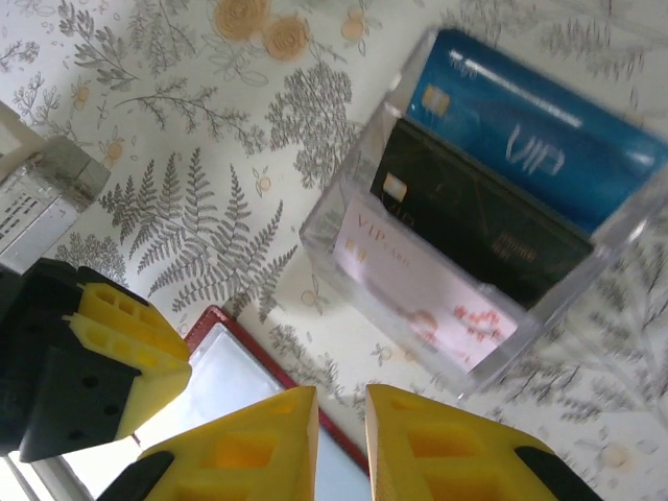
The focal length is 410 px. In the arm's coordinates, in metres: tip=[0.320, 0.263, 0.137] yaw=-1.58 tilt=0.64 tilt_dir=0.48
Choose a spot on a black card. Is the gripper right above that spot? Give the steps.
Black card: at (480, 219)
Going straight down, the gripper lands at: (417, 346)
Error right in the picture: about 0.033 m
Error up in the picture: about 0.054 m
Picture right, in the arm's axes = (cos(yaw), sin(yaw)) = (cos(-1.58), sin(-1.58)) = (-0.009, -1.000)
Picture up, in the arm's axes = (-sin(yaw), cos(yaw)) = (1.000, -0.009)
Move = error right * picture right + error up * picture up = 0.033 * (-0.009, -1.000) + 0.054 * (1.000, -0.009) = (0.054, -0.033) m
Goal = tip + move = (0.320, 0.263) + (0.054, -0.033) = (0.374, 0.230) m
Distance to move = sqrt(0.054^2 + (-0.033)^2) = 0.063 m
Lined up (within 0.02 m)? 0.063 >= 0.02, so no
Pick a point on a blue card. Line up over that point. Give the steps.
Blue card: at (532, 136)
Going straight down, the gripper lands at: (417, 346)
Error right in the picture: about 0.052 m
Error up in the picture: about 0.081 m
Picture right, in the arm's axes = (cos(yaw), sin(yaw)) = (cos(-1.58), sin(-1.58)) = (-0.009, -1.000)
Picture up, in the arm's axes = (-sin(yaw), cos(yaw)) = (1.000, -0.009)
Move = error right * picture right + error up * picture up = 0.052 * (-0.009, -1.000) + 0.081 * (1.000, -0.009) = (0.081, -0.053) m
Goal = tip + move = (0.320, 0.263) + (0.081, -0.053) = (0.401, 0.210) m
Distance to move = sqrt(0.081^2 + (-0.053)^2) = 0.097 m
Lined up to begin with (within 0.02 m)? 0.097 >= 0.02, so no
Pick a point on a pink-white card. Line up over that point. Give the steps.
Pink-white card: at (418, 282)
Going straight down, the gripper lands at: (417, 346)
Error right in the picture: about 0.006 m
Error up in the picture: about 0.031 m
Picture right, in the arm's axes = (cos(yaw), sin(yaw)) = (cos(-1.58), sin(-1.58)) = (-0.009, -1.000)
Picture up, in the arm's axes = (-sin(yaw), cos(yaw)) = (1.000, -0.009)
Move = error right * picture right + error up * picture up = 0.006 * (-0.009, -1.000) + 0.031 * (1.000, -0.009) = (0.031, -0.006) m
Goal = tip + move = (0.320, 0.263) + (0.031, -0.006) = (0.351, 0.257) m
Distance to move = sqrt(0.031^2 + (-0.006)^2) = 0.032 m
Lined up to begin with (within 0.02 m)? 0.032 >= 0.02, so no
